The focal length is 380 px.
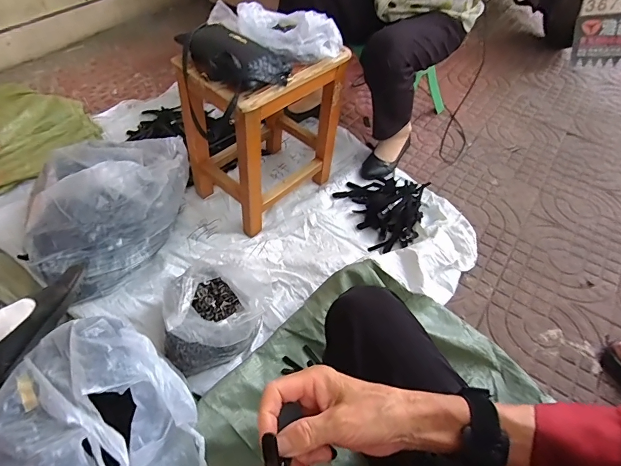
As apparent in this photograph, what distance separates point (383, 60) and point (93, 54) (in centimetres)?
117.0

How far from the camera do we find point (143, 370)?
570 millimetres

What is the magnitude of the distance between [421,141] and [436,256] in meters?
0.52

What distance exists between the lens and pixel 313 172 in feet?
3.41

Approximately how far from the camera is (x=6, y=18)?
1200 mm

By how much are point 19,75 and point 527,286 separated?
175.6cm

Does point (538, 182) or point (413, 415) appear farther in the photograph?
point (538, 182)

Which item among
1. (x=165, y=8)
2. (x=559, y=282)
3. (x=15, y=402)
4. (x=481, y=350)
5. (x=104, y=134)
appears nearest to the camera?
(x=15, y=402)

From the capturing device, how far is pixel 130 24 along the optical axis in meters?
1.51

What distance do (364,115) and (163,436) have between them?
1.16m

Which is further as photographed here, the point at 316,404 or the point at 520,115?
the point at 520,115

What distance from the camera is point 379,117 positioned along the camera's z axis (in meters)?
0.99

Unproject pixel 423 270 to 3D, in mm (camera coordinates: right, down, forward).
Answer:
(256, 86, 884)

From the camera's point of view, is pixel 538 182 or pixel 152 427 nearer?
pixel 152 427

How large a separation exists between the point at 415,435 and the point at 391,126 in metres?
0.86

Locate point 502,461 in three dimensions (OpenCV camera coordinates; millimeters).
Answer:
(141, 169, 289)

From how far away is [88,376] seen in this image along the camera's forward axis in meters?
0.54

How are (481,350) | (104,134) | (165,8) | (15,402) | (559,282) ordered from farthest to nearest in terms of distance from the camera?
(165,8)
(104,134)
(559,282)
(481,350)
(15,402)

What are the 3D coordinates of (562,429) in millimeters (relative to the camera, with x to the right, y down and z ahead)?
(186, 146, 294)

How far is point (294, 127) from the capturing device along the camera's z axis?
1058mm

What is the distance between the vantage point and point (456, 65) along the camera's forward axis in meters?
1.55

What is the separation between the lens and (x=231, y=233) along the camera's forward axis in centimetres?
95.5

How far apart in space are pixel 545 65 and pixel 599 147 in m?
0.60
